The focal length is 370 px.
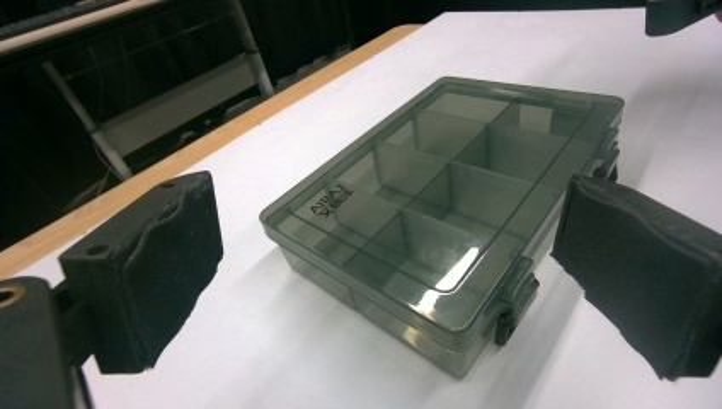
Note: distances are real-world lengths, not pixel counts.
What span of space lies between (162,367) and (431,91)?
0.262 metres

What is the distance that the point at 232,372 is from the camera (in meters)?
0.193

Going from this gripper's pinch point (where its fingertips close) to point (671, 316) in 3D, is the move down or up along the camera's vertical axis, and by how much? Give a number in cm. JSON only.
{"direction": "down", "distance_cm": 1.8}

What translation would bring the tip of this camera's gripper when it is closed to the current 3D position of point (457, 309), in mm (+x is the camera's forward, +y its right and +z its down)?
(33, 28, 39)

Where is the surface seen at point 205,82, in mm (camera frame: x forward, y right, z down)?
(1675, -709, -555)

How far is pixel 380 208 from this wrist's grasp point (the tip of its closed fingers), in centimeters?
9.3

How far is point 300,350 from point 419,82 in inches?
13.19

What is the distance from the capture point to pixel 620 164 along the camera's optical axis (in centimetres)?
25.5

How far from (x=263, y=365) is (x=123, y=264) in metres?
0.150

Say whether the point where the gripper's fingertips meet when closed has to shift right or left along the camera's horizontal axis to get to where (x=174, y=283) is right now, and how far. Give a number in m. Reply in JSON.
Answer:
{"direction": "left", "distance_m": 0.048}

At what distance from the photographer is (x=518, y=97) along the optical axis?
0.263 m

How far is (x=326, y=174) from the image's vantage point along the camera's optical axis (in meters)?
0.239

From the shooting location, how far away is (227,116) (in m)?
2.128

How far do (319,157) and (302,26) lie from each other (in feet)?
6.955

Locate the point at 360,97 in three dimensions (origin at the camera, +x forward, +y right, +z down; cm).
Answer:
(42.8, -0.1, -12.3)

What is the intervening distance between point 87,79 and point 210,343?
167.8cm

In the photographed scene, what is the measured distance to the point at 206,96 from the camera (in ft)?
5.590

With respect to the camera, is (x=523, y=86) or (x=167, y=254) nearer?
(x=167, y=254)

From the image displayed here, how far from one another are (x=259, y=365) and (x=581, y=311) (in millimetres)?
165

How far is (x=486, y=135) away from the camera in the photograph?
24.7 centimetres

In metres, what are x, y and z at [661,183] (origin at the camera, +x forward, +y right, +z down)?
(0.233, 0.192, -0.014)

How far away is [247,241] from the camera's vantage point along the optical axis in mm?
272

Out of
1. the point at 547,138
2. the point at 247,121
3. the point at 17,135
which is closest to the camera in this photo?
the point at 547,138

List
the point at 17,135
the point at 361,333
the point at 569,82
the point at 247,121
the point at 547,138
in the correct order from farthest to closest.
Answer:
the point at 17,135 → the point at 247,121 → the point at 569,82 → the point at 547,138 → the point at 361,333

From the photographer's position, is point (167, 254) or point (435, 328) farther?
point (435, 328)

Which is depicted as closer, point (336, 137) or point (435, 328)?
point (435, 328)

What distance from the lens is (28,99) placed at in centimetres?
140.8
